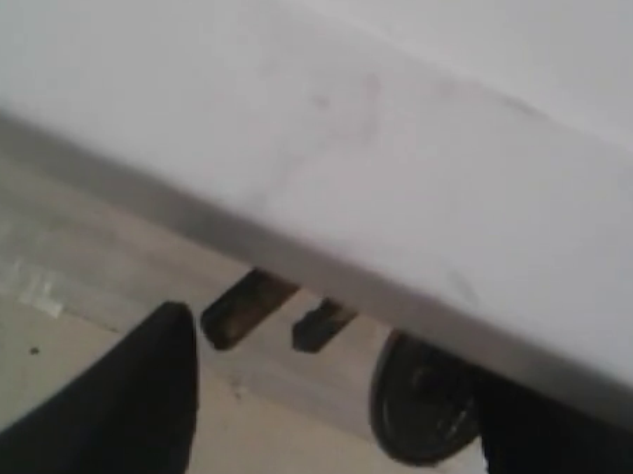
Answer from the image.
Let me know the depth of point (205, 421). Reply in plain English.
From where the picture was taken, point (205, 421) is about 10.8 in away.
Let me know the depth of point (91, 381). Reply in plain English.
From where the picture was taken, point (91, 381) is about 3.6 in away.
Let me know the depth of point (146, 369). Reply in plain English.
From where the picture was taken, point (146, 369) is about 3.7 in away.
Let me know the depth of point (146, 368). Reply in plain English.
From where the picture was taken, point (146, 368) is about 3.8 in away.
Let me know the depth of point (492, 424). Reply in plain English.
From where the picture was taken, point (492, 424) is about 4.1 in away.
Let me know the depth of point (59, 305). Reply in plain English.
From where the picture was taken, point (59, 305) is about 10.7 in away.
